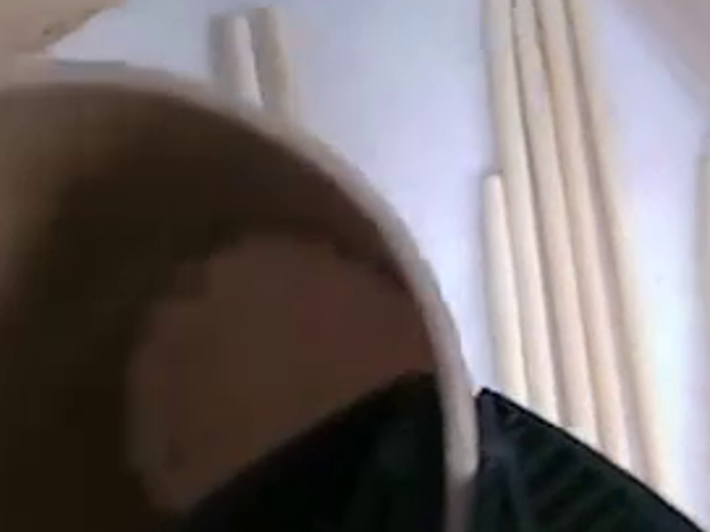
Q: Work out how far the spot at [239, 525] is from the camera's viewpoint. Answer in millimeters. No need to be exact. Answer in a sentence.
A: Along the camera's viewing axis, the spot at [239, 525] is 110 mm out.
Q: Is the spot at [383, 72] nearer than 130 mm to the camera or not? Return a boolean.
A: False
Q: Depth reading at the spot at [546, 376], in millimeters? No need to be exact. Answer in a sentence.
A: By my estimate, the spot at [546, 376] is 244 mm from the camera.
Q: Distance from the spot at [334, 459] to the spot at [661, 17], in millimeters? No need to be exact. Answer in a sentence.
A: Going straight from the spot at [661, 17] to the spot at [334, 459] covers 159 mm.
Q: Out of the spot at [661, 17] and the spot at [334, 459], which is closer in? Answer in a sentence.
A: Checking the spot at [661, 17] against the spot at [334, 459], the one with less depth is the spot at [334, 459].
Q: So how far away from us is the spot at [496, 507] in this picture, in millimeters? No need to be exact. Answer in a sentence.
A: The photo places the spot at [496, 507] at a depth of 121 mm.
Q: depth from camera for the spot at [412, 486]
Answer in millimeters. No need to be exact. Answer in a sentence.
A: From where the picture was taken, the spot at [412, 486] is about 122 mm away.
